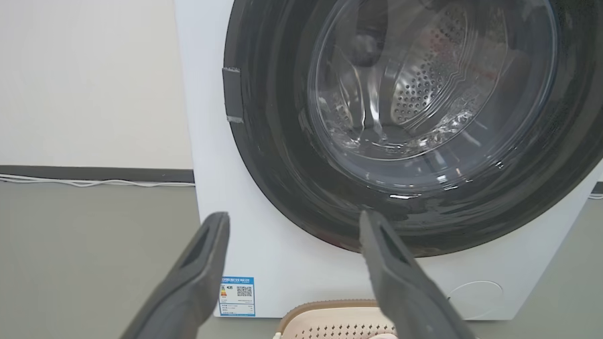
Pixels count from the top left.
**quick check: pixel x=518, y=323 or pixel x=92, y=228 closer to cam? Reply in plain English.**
pixel x=518, y=323

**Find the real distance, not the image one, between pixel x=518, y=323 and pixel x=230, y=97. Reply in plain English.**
About 73.4cm.

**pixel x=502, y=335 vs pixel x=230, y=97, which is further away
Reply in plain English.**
Farther: pixel x=502, y=335

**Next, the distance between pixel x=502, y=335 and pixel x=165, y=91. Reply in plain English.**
My estimate is 104.4cm.

